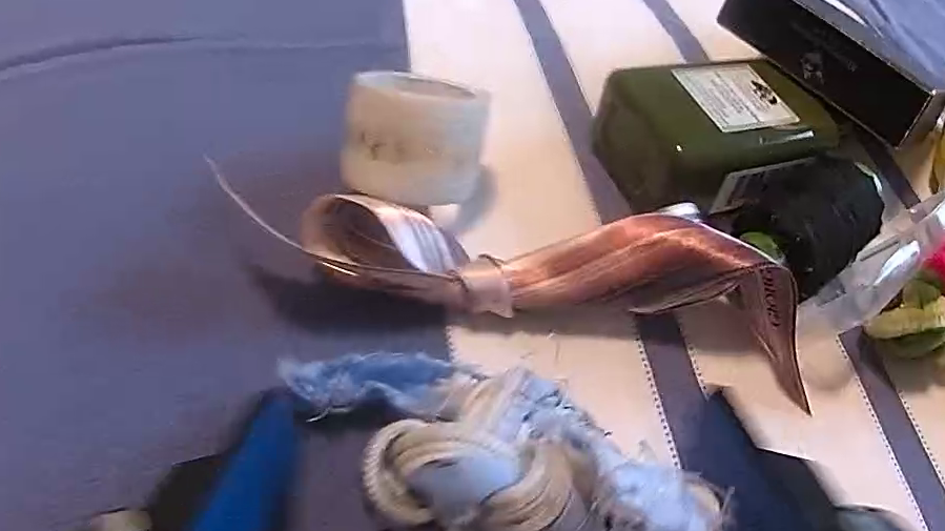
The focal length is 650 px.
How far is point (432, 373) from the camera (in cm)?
12.3
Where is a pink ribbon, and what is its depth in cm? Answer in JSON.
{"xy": [496, 273], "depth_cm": 13.5}
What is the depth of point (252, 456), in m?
0.095
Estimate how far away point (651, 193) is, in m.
0.161
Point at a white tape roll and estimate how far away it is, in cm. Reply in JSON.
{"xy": [414, 139], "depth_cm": 14.4}
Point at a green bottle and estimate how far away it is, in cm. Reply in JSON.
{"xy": [717, 131], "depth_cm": 15.4}
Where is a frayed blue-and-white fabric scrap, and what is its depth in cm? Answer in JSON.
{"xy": [507, 484], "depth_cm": 9.7}
